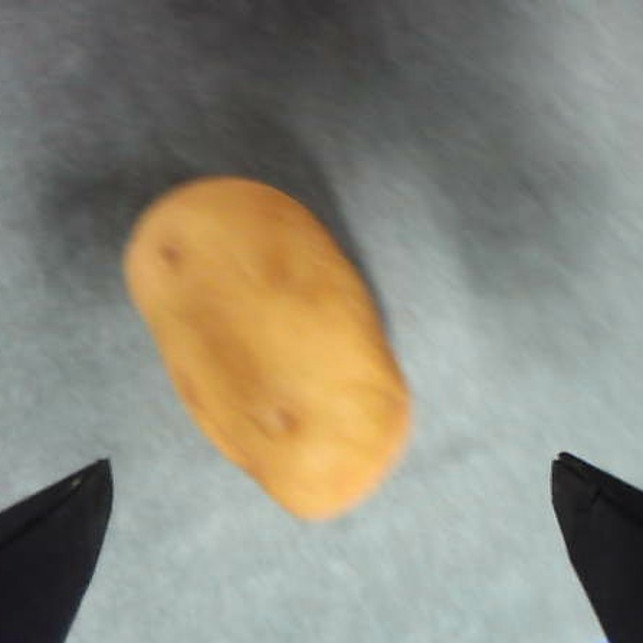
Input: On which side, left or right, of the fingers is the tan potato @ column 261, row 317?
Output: Left
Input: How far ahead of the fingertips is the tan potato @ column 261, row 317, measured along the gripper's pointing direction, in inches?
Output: About 1.2 inches
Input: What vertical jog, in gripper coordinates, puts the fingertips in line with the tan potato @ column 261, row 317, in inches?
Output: Up 1.0 inches
